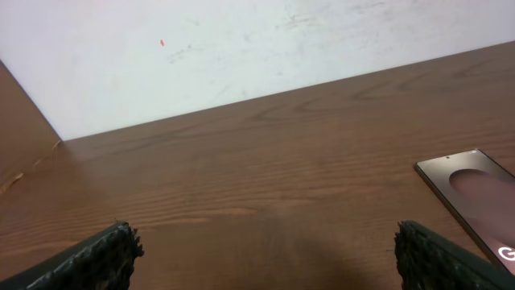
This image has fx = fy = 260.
range to the phone at <471, 182> from gripper tips: 29 cm
